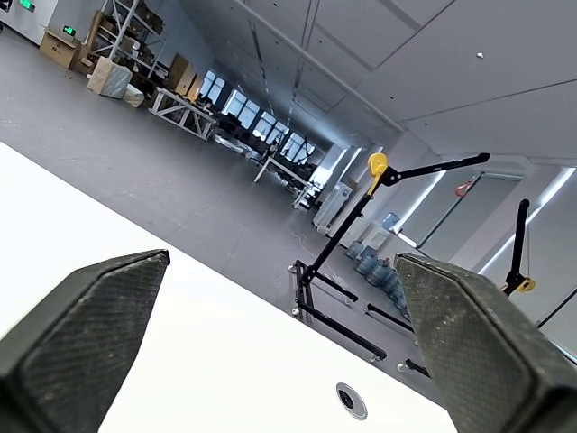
For the log: distance between point (247, 388) and point (116, 237)?
A) 29.3 cm
B) 57.5 cm
A
Could you tell me how far apart point (77, 396) and point (109, 331) really are?
1.5 cm
Need the camera-distance difference: point (373, 392) minus point (22, 188).
A) 9.6 cm
B) 4.6 cm
A
Which is closer: point (247, 388), point (109, 331)?
A) point (109, 331)
B) point (247, 388)
A
Farther one, point (77, 396) or point (116, 237)?
A) point (116, 237)
B) point (77, 396)
A
Need depth of point (100, 210) from the camera.
A) 45.5 cm
B) 63.9 cm
A
distance from point (100, 210) to point (22, 188)?
A) 18.8 cm
B) 10.0 cm
C) 35.6 cm
B
